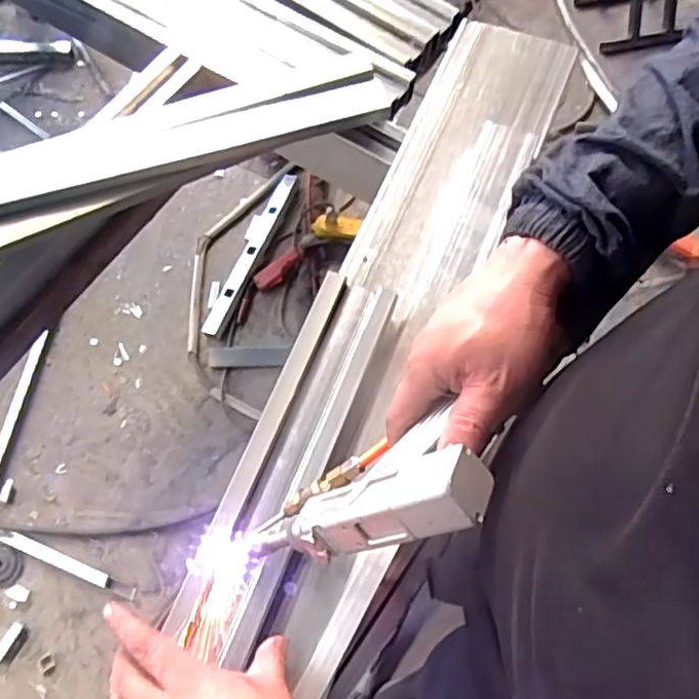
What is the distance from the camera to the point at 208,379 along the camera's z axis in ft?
4.814

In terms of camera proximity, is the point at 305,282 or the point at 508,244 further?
the point at 305,282

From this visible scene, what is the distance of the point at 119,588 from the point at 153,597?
76 mm

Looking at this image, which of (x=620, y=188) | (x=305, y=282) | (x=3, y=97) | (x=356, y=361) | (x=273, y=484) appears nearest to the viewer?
(x=620, y=188)

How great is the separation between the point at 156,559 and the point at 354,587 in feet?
3.065

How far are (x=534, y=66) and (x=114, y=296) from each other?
1179mm

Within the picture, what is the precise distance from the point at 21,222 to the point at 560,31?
1.814m

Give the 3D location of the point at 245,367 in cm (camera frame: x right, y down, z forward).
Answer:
(-25.5, 4.4, 148.6)

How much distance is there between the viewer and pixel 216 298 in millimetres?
1547

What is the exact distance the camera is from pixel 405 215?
2.294ft

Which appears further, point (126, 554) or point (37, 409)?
point (37, 409)

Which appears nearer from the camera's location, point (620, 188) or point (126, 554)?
point (620, 188)

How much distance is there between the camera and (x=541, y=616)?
32.9cm

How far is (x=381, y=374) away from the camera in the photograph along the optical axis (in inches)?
23.48

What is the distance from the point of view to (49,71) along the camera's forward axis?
6.003 feet

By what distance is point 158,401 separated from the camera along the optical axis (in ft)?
4.720

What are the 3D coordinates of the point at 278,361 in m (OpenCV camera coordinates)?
(-0.177, 0.030, 1.507)

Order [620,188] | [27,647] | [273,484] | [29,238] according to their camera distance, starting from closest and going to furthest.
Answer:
[620,188] → [273,484] → [29,238] → [27,647]

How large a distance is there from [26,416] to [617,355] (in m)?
1.413

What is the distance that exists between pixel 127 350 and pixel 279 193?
1.902 ft

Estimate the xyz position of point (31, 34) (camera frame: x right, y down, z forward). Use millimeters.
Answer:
(-995, -984, 1875)

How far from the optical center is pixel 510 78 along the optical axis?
788 millimetres

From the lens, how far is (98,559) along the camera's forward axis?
1.277 meters
